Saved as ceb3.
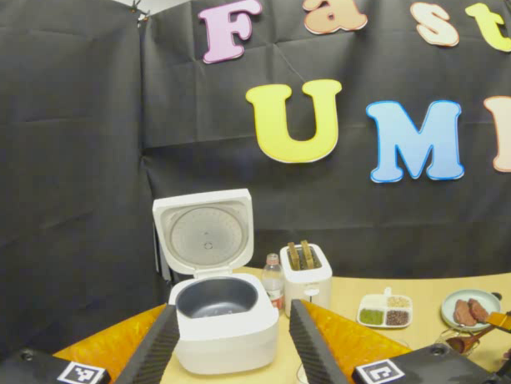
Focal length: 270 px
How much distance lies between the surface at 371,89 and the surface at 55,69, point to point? 118.2 centimeters.
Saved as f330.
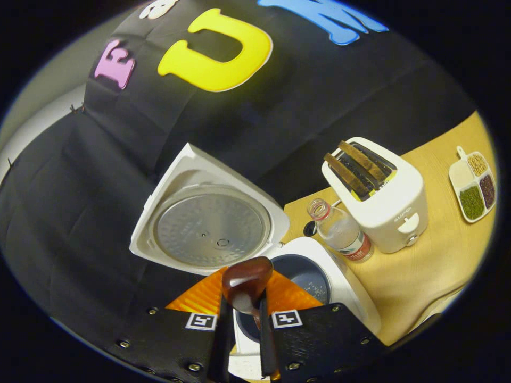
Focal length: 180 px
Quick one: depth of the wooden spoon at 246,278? 8.8 centimeters.
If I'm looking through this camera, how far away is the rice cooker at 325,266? 21.2 centimeters.
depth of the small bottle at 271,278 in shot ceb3 73.7 centimeters.
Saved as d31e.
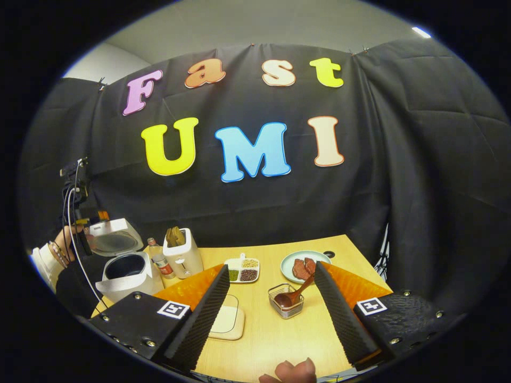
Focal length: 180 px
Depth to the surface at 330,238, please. 77.2 centimeters.
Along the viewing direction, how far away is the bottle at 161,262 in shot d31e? 56.1 centimeters.
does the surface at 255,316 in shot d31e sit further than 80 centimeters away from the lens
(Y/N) N.
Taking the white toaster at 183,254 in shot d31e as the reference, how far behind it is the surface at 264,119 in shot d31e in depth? 21.1 centimeters.
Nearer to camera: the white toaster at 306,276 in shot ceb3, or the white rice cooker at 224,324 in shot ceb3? The white rice cooker.
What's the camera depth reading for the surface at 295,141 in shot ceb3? 96.1 centimeters.
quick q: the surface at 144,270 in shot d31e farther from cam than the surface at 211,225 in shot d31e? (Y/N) N.
